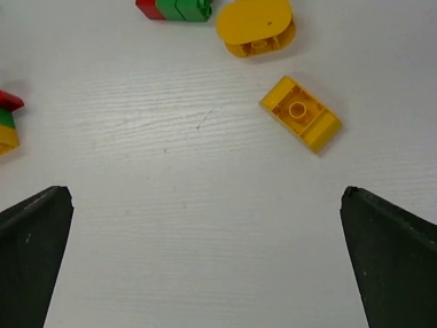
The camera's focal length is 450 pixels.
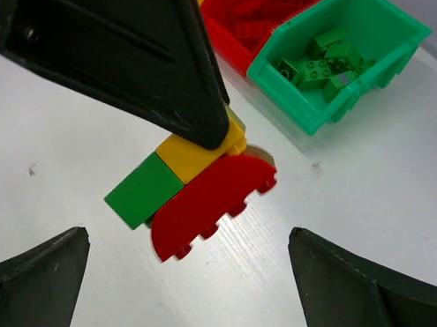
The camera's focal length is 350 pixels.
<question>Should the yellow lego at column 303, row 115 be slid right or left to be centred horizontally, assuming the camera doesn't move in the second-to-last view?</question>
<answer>left</answer>
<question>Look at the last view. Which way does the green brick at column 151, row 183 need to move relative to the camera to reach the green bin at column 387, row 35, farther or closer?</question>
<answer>farther</answer>
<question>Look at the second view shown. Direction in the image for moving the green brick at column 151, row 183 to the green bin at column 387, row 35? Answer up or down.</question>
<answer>up</answer>
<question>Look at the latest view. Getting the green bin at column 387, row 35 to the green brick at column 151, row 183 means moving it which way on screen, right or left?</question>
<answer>left</answer>
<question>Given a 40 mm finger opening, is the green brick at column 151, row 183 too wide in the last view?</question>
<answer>no</answer>
